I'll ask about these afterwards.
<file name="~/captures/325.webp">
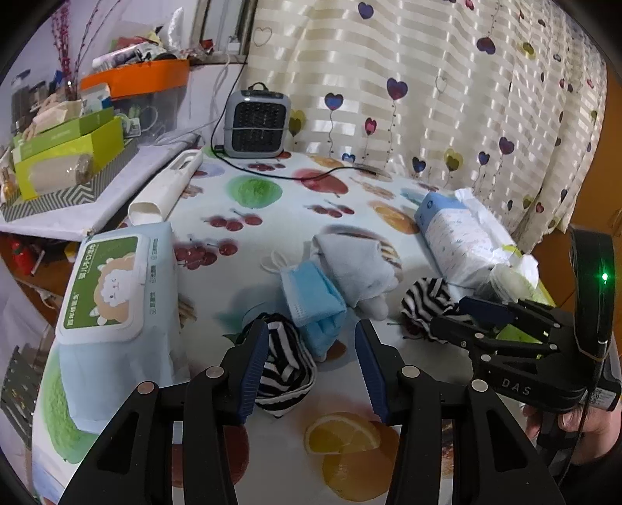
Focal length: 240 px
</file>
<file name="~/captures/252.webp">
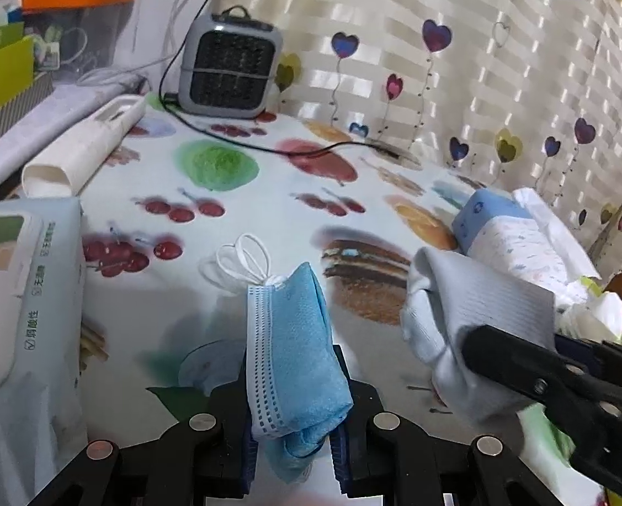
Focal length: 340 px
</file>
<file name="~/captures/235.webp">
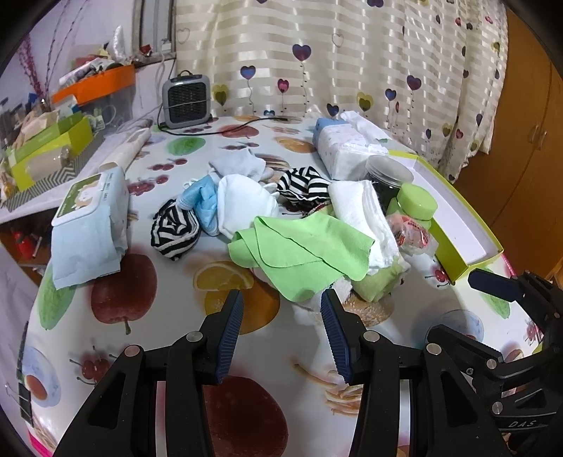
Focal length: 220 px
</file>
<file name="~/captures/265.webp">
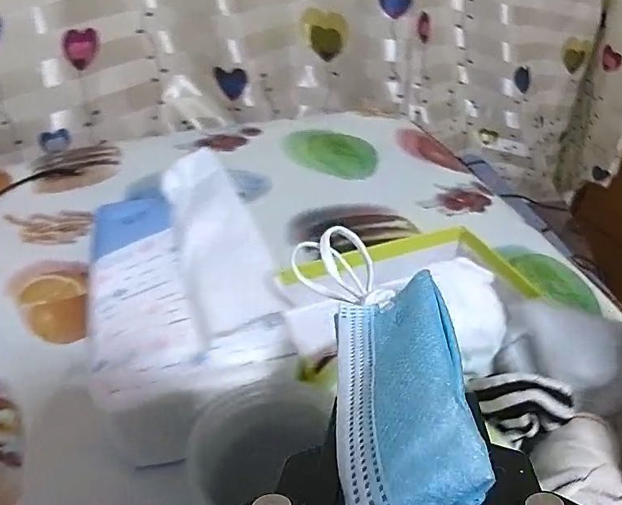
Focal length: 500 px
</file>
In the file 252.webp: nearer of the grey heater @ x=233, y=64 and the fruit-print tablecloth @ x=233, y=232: The fruit-print tablecloth.
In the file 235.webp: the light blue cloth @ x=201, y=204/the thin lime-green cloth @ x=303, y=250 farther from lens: The light blue cloth.
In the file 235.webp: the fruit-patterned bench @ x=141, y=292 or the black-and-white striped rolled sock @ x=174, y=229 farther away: The black-and-white striped rolled sock.
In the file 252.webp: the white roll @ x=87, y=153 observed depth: 21.7 centimeters.
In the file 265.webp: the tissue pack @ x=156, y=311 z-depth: 20.8 centimeters.
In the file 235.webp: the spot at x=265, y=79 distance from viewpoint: 53.3 centimeters.
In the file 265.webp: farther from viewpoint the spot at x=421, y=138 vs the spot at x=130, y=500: The spot at x=421, y=138.
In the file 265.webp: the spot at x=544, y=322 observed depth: 23.2 centimeters.
